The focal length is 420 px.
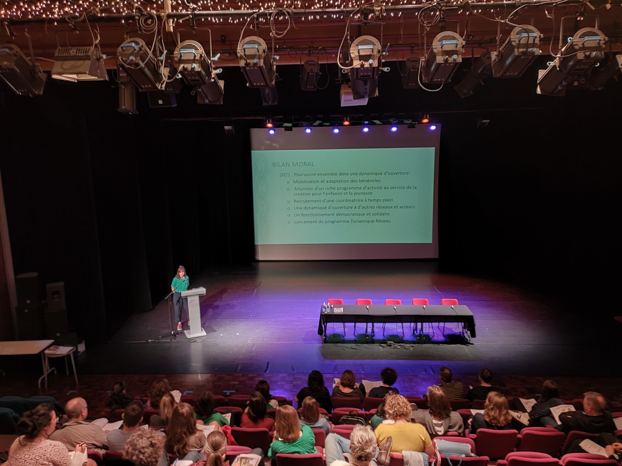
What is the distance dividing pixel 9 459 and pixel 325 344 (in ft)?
15.6

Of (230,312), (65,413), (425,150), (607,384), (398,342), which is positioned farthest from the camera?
(425,150)

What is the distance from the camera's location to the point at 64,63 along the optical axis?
4.12 metres

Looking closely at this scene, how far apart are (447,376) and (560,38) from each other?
357cm

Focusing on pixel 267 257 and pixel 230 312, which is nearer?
pixel 230 312

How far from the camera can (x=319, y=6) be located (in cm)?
454

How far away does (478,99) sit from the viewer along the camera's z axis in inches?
283

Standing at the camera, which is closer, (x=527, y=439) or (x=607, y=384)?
(x=527, y=439)

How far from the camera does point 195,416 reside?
340 cm

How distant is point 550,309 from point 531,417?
5.40 meters

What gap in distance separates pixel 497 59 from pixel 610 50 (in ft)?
3.97

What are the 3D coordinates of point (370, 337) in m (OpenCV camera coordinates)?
(1.02, 1.80, 7.11)

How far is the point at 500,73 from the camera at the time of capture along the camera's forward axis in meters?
4.27

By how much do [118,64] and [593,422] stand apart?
5452 millimetres

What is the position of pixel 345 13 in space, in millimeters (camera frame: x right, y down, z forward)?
(350, -2215, 4180)

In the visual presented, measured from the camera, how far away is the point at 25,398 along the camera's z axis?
15.0 ft

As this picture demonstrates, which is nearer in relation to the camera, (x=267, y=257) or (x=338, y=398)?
(x=338, y=398)

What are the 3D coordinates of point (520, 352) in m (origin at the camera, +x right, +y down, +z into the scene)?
(3.32, 1.89, 6.58)

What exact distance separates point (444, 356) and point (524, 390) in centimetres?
128

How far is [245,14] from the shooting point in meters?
4.14

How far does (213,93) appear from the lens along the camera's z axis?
4.79 metres

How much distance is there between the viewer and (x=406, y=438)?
3.06m

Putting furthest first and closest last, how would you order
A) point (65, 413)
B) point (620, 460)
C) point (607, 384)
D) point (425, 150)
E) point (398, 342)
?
point (425, 150), point (398, 342), point (607, 384), point (65, 413), point (620, 460)
